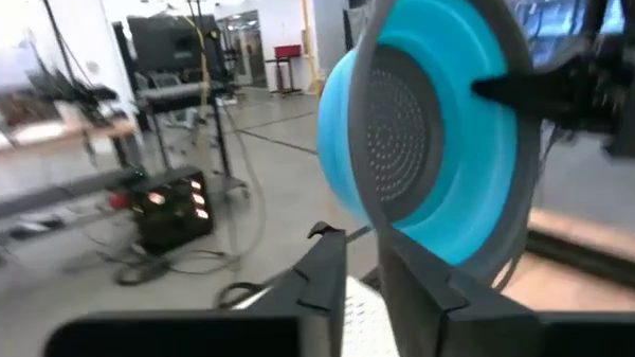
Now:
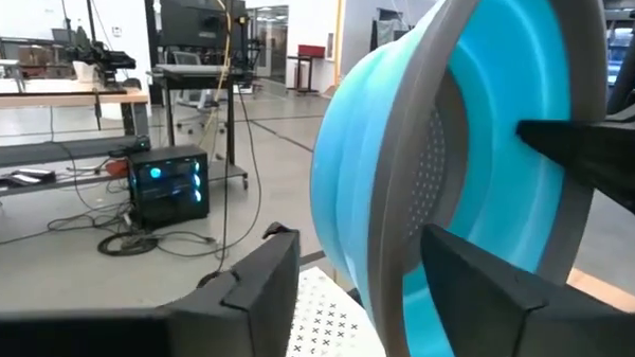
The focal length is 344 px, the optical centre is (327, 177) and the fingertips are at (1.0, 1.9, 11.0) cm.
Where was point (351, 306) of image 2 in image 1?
[367, 295]
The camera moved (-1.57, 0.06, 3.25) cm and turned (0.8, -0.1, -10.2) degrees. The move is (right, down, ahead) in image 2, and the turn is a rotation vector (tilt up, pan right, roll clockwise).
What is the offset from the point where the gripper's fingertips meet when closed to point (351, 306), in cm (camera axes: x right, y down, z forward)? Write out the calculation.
Match in image 1: (367, 295)
Lens distortion: small
Without the rotation = (367, 295) rotated by (-0.8, 0.1, 10.2) degrees = (346, 306)
Shift in x = 346 - 351 = -5 px, too small to triangulate
Depth by eye ≈ 33.7 cm
Right of the camera = (x - centre x) · depth / focal length = (351 - 327) · 33.7 / 344 = 2.4 cm
Down from the camera = (y - centre y) · depth / focal length = (306 - 177) · 33.7 / 344 = 12.6 cm
From the fingertips = (right, down, depth) - fingertips = (2.4, 12.6, 33.7) - (1.0, 1.9, 11.0) = (1.4, 10.7, 22.7) cm
Between the fingers? no
